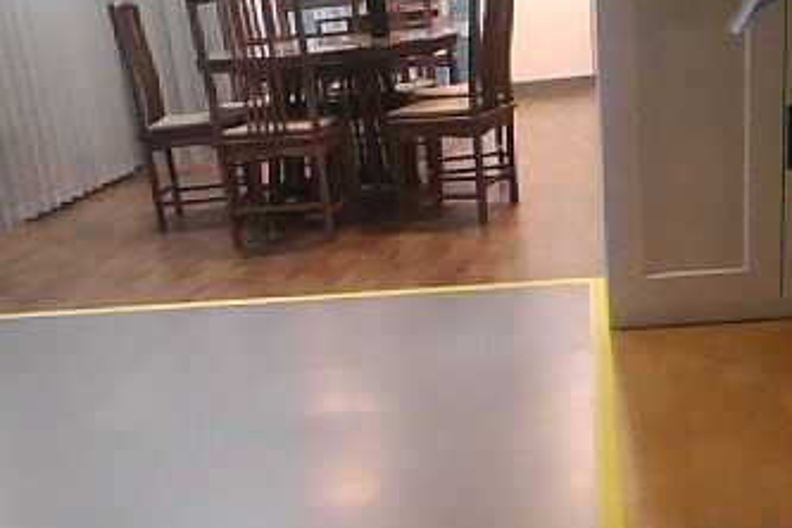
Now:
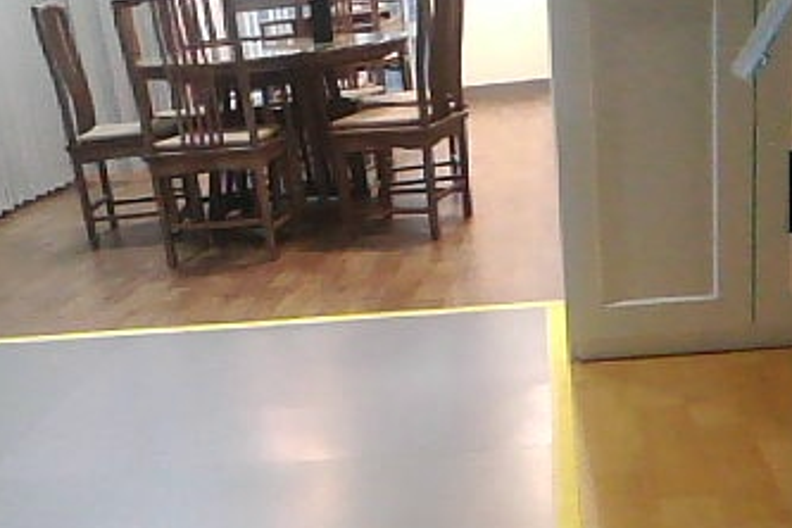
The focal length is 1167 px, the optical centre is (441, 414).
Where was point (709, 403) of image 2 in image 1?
[738, 364]
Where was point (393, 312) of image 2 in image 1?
[446, 287]
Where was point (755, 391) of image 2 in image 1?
[780, 354]
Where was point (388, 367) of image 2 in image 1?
[442, 334]
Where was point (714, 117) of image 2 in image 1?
[747, 104]
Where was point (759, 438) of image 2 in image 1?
[783, 393]
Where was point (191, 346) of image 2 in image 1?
[259, 316]
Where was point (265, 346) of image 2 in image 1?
[328, 316]
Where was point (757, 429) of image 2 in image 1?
[781, 386]
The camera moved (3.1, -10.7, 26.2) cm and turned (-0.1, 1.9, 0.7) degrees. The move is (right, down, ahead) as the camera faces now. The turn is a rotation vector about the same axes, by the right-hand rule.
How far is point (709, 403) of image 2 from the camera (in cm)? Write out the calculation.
In image 1: (738, 364)
Lens distortion: small
With the camera's turn undone = (738, 364) rotated by (0.1, -1.9, -0.7) degrees = (697, 359)
Disparity in y = 359 − 403 = -44 px
Pixels from centre = 359 − 414 = -55 px
Depth = (focal length × move down − pixels from centre × move ahead) ÷ disparity = (1167 × (-10.7) − (-55) × 26.2) ÷ (-44) = (-12486.9 − (-1441)) ÷ (-44) = -11045.9 ÷ (-44) = 251.0 cm
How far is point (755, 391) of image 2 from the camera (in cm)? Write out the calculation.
In image 1: (780, 354)
Lens distortion: small
With the camera's turn undone = (780, 354) rotated by (0.1, -1.9, -0.7) degrees = (738, 349)
Disparity in y = 349 − 391 = -42 px
Pixels from centre = 349 − 414 = -65 px
Depth = (focal length × move down − pixels from centre × move ahead) ÷ disparity = (1167 × (-10.7) − (-65) × 26.2) ÷ (-42) = (-12486.9 − (-1703)) ÷ (-42) = -10783.9 ÷ (-42) = 256.8 cm
